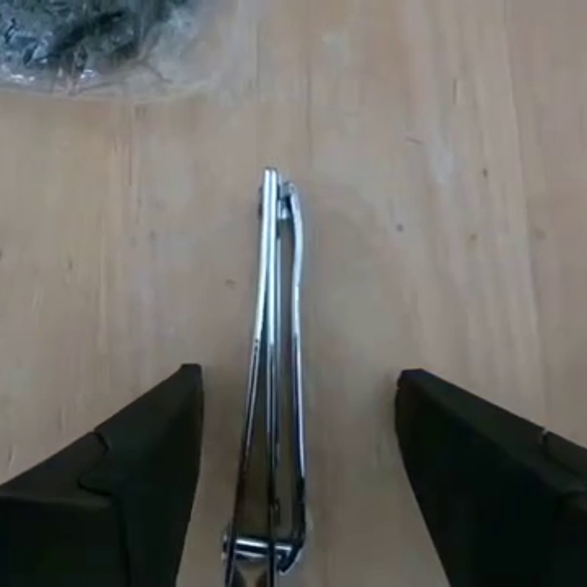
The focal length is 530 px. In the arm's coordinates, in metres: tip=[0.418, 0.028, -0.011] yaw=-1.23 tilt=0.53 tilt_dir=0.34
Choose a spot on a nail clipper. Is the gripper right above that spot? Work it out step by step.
Nail clipper: at (273, 375)
Spot straight below the gripper: (295, 385)
Gap right in the image ~ -0.006 m
Gap up in the image ~ 0.002 m
Image right, in the arm's axes = (cos(yaw), sin(yaw)) = (cos(-1.23), sin(-1.23)) = (0.334, -0.942)
Image up, in the arm's axes = (-sin(yaw), cos(yaw)) = (0.942, 0.334)
Move = gap right * image right + gap up * image up = -0.006 * (0.334, -0.942) + 0.002 * (0.942, 0.334) = (0.000, 0.006) m
Target = tip + move = (0.418, 0.028) + (0.000, 0.006) = (0.418, 0.034) m
Distance to move = sqrt(0.000**2 + 0.006**2) = 0.006 m
Lined up (within 0.02 m)? 0.006 < 0.02, so yes
